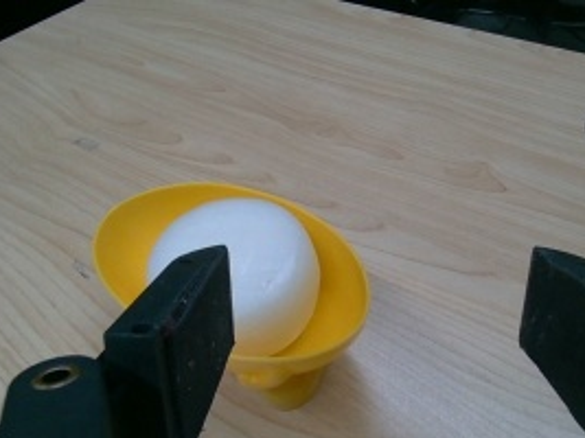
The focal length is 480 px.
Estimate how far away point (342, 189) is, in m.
0.291
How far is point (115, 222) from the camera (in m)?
0.210
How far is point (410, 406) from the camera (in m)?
0.201
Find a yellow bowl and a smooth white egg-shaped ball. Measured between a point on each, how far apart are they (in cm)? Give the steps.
Yellow bowl: at (283, 375), depth ≈ 16.9 cm
Smooth white egg-shaped ball: at (250, 224), depth ≈ 18.6 cm
Offset across the image ≈ 5.7 cm
Depth offset = 18.6 - 16.9 = 1.7 cm
Total distance = √(offset across the image² + depth offset²) = √(5.7² + 1.7²) = 5.9 cm
